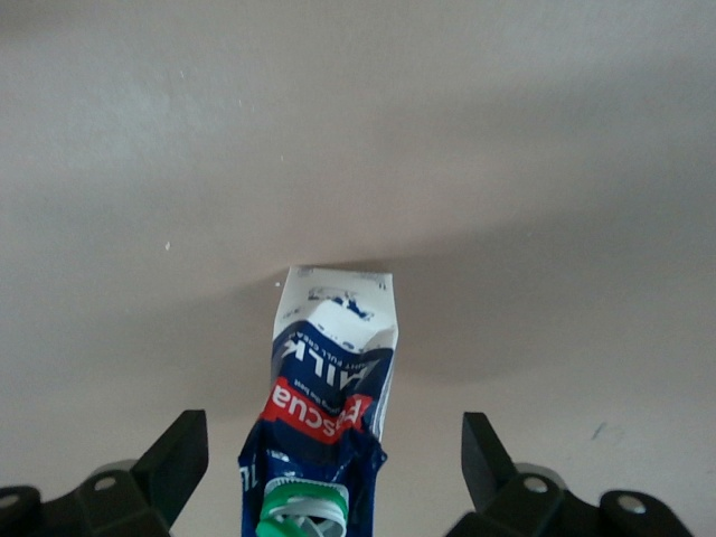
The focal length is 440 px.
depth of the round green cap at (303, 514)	138 mm.
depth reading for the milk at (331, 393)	178 mm.
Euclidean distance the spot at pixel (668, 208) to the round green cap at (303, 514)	310 mm.
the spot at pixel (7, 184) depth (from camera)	294 mm.
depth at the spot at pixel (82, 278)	319 mm.
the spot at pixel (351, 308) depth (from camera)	239 mm.
